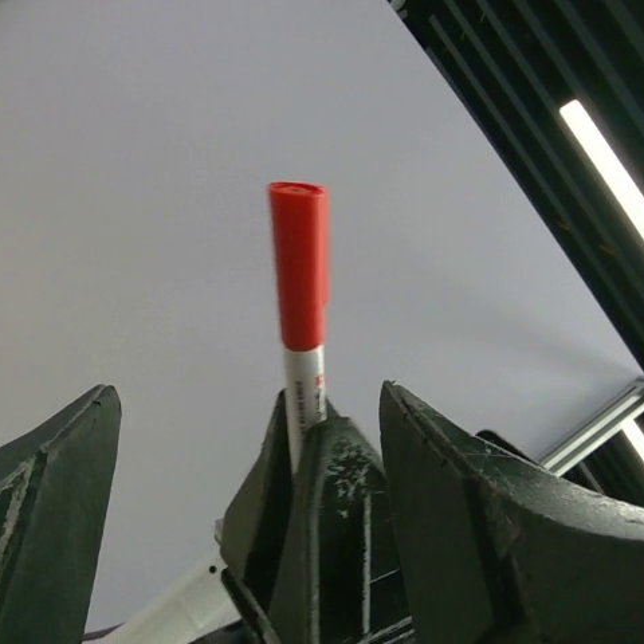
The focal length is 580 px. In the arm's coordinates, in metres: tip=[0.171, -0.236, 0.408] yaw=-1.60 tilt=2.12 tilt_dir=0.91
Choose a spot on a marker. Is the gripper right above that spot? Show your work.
Marker: at (299, 204)
Going straight down, the gripper lands at: (248, 397)
Offset right in the image ≈ -0.023 m, ignoring height (the point only appears right of the landing spot because of the viewpoint)
Offset up in the image ≈ -0.038 m, ignoring height (the point only appears above the landing spot because of the viewpoint)
Image right, in the arm's axes = (cos(yaw), sin(yaw)) = (cos(-1.60), sin(-1.60)) = (-0.029, -1.000)
Image up, in the arm's axes = (-sin(yaw), cos(yaw)) = (1.000, -0.029)
Move = offset right · image right + offset up · image up = -0.023 · (-0.029, -1.000) + (-0.038) · (1.000, -0.029) = (-0.037, 0.024) m
Target = tip + move = (0.171, -0.236) + (-0.037, 0.024) = (0.134, -0.212) m
Length of the move = √((-0.037)² + 0.024²) = 0.044 m
Lined up (within 0.02 m)? 0.044 ≥ 0.02, so no
